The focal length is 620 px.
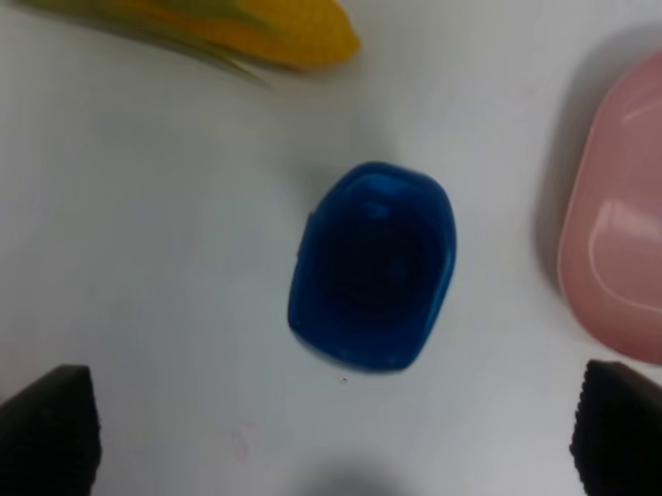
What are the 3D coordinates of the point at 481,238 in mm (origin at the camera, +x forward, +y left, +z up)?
(283, -69, 6)

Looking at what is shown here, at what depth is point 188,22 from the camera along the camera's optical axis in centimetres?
25.5

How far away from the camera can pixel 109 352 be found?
304mm

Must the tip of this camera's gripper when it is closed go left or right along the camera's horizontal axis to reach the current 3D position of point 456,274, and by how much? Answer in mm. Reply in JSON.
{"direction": "right", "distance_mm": 54}

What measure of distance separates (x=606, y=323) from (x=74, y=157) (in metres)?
0.254

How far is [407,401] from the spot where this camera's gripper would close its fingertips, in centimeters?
18.0

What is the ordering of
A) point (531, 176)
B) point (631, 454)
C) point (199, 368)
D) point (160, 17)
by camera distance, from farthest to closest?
1. point (199, 368)
2. point (531, 176)
3. point (160, 17)
4. point (631, 454)

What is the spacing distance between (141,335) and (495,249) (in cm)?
17.2

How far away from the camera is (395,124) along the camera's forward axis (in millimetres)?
283

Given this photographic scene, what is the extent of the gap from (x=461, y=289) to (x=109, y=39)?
0.199m

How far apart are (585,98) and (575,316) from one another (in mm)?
95

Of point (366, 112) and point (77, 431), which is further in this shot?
point (366, 112)

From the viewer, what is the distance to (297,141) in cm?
28.7

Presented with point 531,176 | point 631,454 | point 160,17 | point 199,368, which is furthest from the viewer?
point 199,368

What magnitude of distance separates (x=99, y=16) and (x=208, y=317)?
0.471ft

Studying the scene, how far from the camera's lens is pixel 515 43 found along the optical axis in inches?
10.82

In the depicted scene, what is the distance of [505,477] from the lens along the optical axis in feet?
0.956

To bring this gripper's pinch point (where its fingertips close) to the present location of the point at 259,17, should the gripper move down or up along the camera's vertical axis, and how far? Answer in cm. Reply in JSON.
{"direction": "up", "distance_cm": 12.3}

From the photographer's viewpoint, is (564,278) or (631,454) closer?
(631,454)

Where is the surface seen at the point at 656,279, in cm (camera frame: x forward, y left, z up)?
(27.3, -14.2, -1.2)

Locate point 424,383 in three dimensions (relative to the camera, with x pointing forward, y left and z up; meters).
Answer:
(0.291, -0.045, -0.062)

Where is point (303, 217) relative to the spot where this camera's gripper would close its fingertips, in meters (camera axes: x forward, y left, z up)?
(0.170, 0.016, 0.047)

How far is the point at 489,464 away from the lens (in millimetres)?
292

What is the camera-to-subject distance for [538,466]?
0.950ft

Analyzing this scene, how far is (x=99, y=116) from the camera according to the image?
0.966 ft

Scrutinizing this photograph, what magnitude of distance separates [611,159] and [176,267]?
20.2 centimetres
